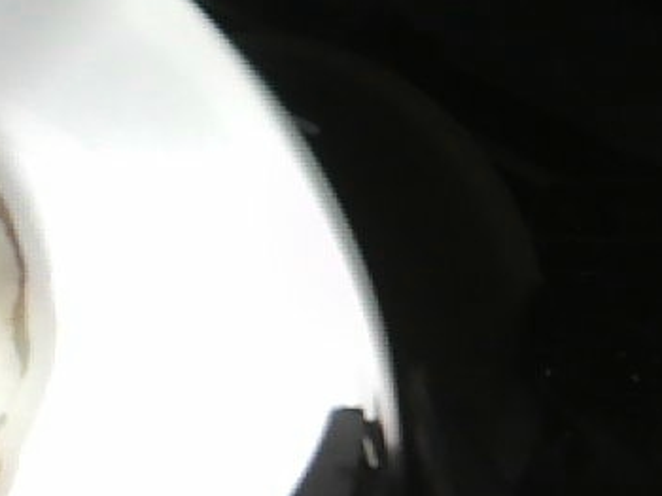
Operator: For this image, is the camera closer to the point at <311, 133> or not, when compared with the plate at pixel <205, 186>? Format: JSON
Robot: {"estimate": false}
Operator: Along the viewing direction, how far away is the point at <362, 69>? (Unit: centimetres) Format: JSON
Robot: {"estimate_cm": 18.8}
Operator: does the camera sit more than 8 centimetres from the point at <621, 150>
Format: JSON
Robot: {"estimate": true}
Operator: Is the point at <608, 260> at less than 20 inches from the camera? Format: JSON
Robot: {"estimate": true}
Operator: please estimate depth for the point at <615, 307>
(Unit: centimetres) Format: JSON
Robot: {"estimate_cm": 17.7}
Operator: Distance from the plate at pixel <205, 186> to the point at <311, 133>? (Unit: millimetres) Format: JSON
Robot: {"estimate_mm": 60}
